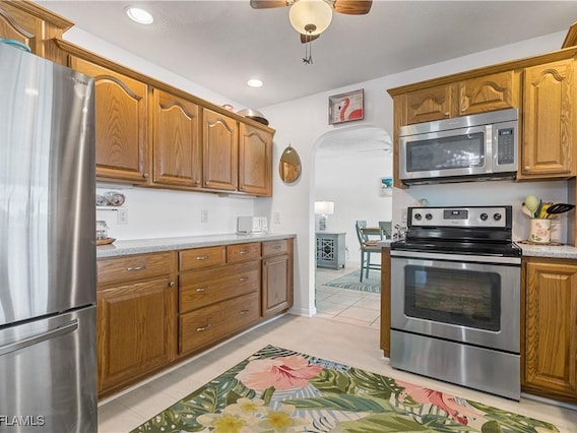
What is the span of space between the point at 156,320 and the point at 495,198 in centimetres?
276

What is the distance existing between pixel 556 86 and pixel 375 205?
15.1ft

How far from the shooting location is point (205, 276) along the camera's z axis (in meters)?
2.39

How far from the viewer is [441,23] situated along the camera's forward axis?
2.10 meters

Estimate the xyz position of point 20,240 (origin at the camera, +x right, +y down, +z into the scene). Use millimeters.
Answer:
(-1019, 91, 1171)

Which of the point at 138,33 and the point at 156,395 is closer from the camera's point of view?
the point at 156,395

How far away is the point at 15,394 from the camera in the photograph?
1176 mm

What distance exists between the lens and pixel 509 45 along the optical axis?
2.35 meters

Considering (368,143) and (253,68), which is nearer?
(253,68)

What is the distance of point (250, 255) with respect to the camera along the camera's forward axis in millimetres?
2835

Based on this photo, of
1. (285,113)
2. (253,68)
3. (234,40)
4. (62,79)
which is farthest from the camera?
(285,113)

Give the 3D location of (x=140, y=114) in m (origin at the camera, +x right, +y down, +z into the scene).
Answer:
(-1.10, -0.76, 2.25)

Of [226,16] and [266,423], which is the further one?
[226,16]

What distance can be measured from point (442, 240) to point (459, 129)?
85 cm

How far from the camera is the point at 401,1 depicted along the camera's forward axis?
188 centimetres

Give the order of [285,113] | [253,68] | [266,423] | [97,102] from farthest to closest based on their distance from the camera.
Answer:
[285,113], [253,68], [97,102], [266,423]

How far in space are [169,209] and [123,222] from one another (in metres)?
0.44

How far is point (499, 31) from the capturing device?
218 cm

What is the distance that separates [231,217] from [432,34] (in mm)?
2606

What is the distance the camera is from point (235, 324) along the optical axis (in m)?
2.65

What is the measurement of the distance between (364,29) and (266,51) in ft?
2.63

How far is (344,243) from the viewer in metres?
6.43

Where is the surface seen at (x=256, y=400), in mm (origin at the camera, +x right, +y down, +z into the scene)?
(-195, 1138, 1837)
